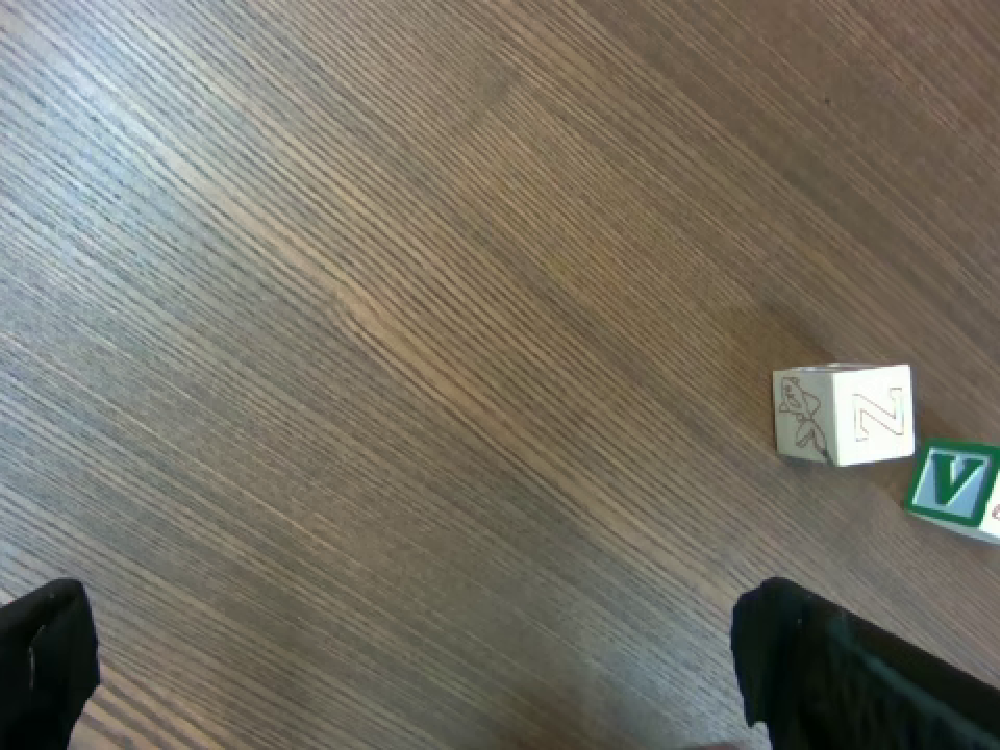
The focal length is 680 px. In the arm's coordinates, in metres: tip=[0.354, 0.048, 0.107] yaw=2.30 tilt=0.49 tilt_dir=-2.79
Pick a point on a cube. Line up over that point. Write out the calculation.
Cube: pixel (988, 492)
Where the gripper would land: (352, 481)
Offset right in the image ≈ 0.211 m
Offset up in the image ≈ -0.003 m
Image right, in the arm's axes = (cos(yaw), sin(yaw)) = (cos(2.30), sin(2.30)) = (-0.666, 0.746)
Image up, in the arm's axes = (-sin(yaw), cos(yaw)) = (-0.746, -0.666)
Move = offset right × image right + offset up × image up = 0.211 × (-0.666, 0.746) + (-0.003) × (-0.746, -0.666) = (-0.138, 0.159) m
Goal = tip + move = (0.354, 0.048) + (-0.138, 0.159) = (0.216, 0.207) m
Length of the move = √((-0.138)² + 0.159²) = 0.211 m
Lined up already (within 0.02 m)? 0.211 ≥ 0.02, so no
